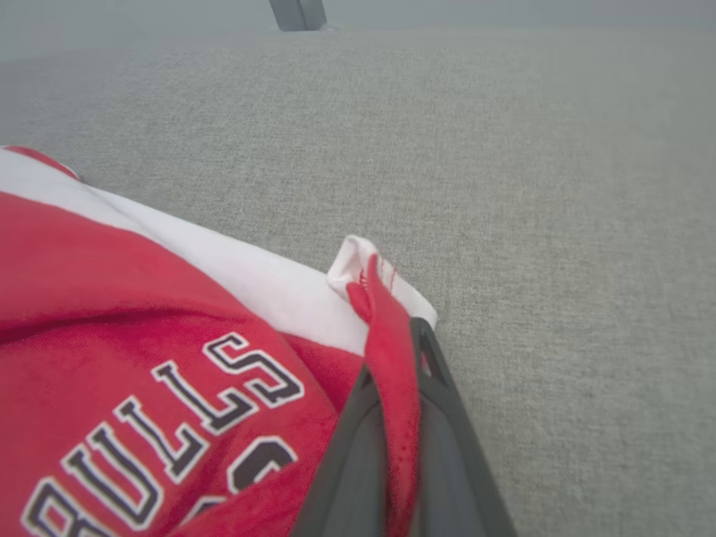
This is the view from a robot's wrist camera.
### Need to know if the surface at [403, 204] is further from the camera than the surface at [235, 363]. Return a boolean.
true

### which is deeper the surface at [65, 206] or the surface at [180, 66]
the surface at [180, 66]

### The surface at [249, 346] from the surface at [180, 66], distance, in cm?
23.2 cm

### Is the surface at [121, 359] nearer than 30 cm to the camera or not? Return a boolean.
true

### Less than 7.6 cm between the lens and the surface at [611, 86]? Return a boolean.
false

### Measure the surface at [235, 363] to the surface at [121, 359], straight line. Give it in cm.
3.1 cm

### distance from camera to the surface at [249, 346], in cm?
10.4 cm

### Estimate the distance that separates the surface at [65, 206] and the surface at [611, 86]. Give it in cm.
24.5 cm

